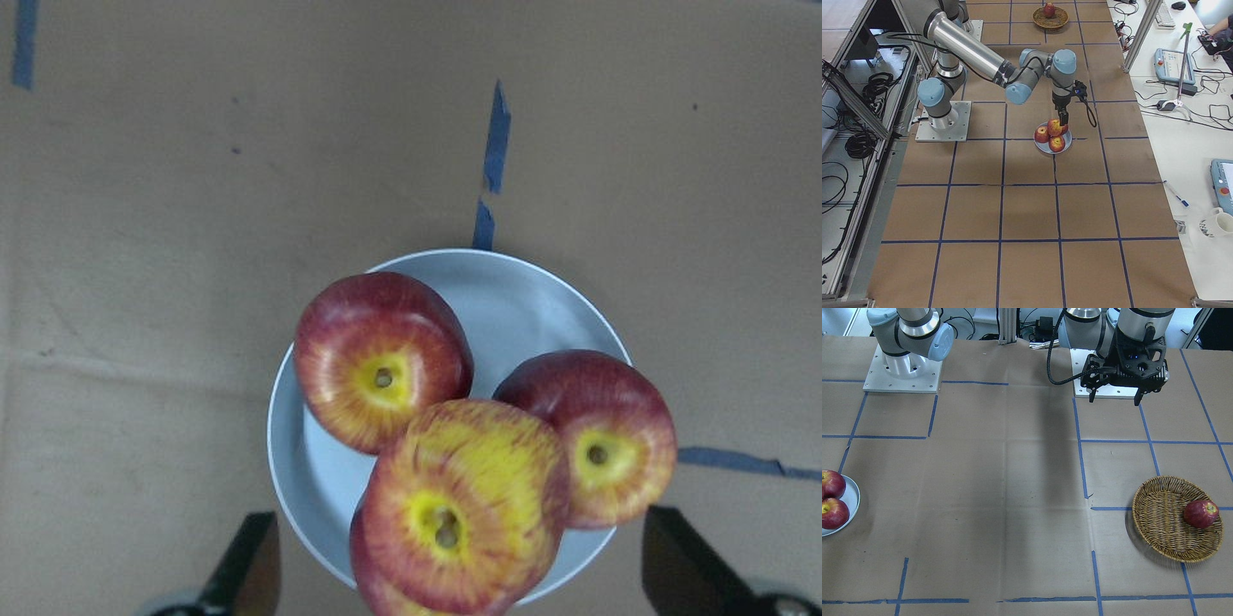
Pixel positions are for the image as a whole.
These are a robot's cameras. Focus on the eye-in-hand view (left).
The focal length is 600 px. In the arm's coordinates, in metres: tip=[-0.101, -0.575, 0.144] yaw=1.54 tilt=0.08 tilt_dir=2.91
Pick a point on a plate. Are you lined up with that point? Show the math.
Plate: at (512, 285)
Spot straight below the gripper: (451, 495)
Offset right in the image ~ 0.038 m
Offset up in the image ~ 0.065 m
Image right, in the arm's axes = (cos(yaw), sin(yaw)) = (cos(1.54), sin(1.54)) = (0.031, 1.000)
Image up, in the arm's axes = (-sin(yaw), cos(yaw)) = (-1.000, 0.031)
Move = offset right * image right + offset up * image up = 0.038 * (0.031, 1.000) + 0.065 * (-1.000, 0.031) = (-0.064, 0.040) m
Target = tip + move = (-0.101, -0.575) + (-0.064, 0.040) = (-0.165, -0.535) m
Distance to move = sqrt((-0.064)**2 + 0.040**2) = 0.075 m
Lined up (within 0.02 m)? 0.075 >= 0.02, so no
